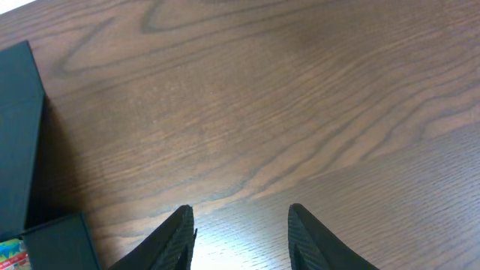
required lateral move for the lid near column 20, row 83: left
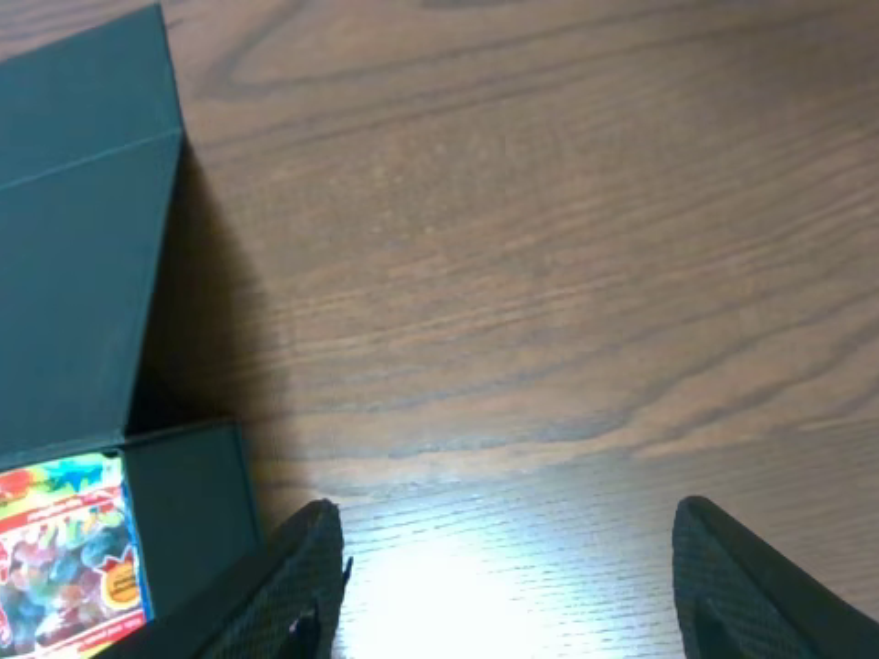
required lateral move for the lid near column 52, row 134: left
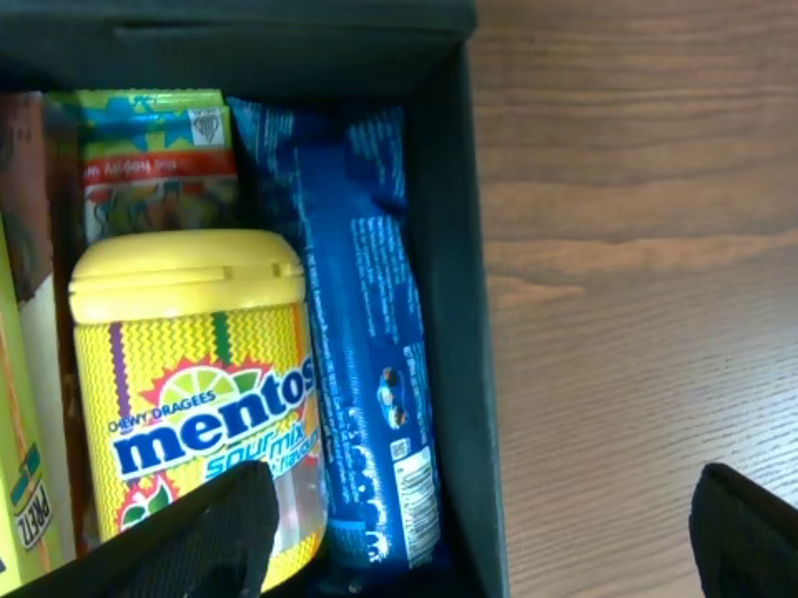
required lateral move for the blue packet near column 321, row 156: left
